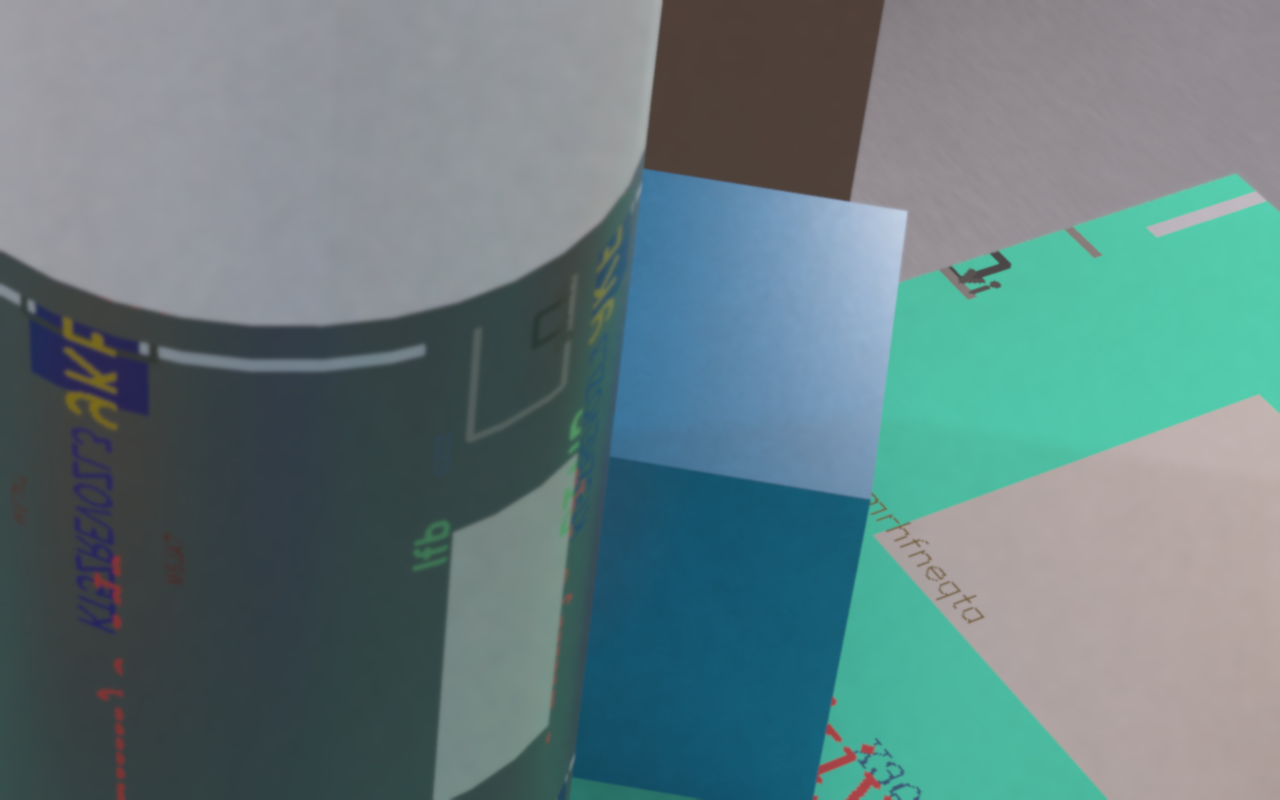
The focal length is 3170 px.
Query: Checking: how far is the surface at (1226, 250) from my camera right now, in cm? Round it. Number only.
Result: 57
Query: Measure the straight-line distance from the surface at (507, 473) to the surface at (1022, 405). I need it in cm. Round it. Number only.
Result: 22
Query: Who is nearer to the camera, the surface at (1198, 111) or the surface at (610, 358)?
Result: surface at (610, 358)
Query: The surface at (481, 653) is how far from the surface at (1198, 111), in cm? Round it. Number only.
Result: 187
